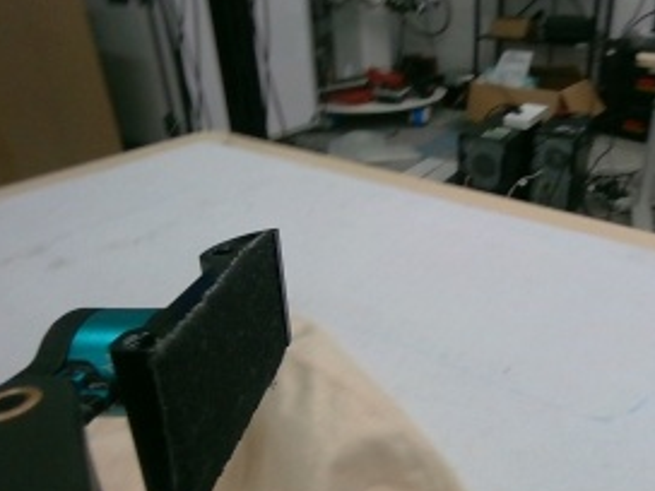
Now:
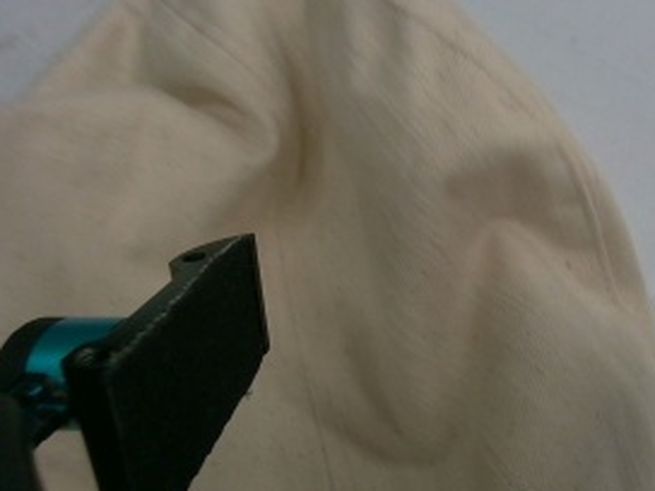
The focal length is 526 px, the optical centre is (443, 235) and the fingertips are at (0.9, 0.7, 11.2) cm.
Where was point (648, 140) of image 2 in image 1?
[497, 420]
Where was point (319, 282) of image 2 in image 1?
out of view
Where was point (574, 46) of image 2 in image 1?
[445, 360]
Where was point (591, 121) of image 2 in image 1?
[457, 412]
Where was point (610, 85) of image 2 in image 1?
[470, 384]
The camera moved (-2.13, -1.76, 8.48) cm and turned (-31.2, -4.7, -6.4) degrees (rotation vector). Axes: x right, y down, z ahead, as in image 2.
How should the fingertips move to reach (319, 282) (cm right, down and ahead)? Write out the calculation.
Same point in image 1: out of view, so can't triangulate
Depth ~ 13.8 cm
Right of the camera = (x - centre x) * depth / focal length = (319 - 443) * 13.8 / 526 = -3.3 cm
Down from the camera = (y - centre y) * depth / focal length = (282 - 235) * 13.8 / 526 = 1.2 cm
From the fingertips = (right, down, depth) - fingertips = (-3.3, 1.2, 13.8) - (0.9, 0.7, 11.2) = (-4.2, 0.5, 2.6) cm
Would closing now pinch that exact spot? no
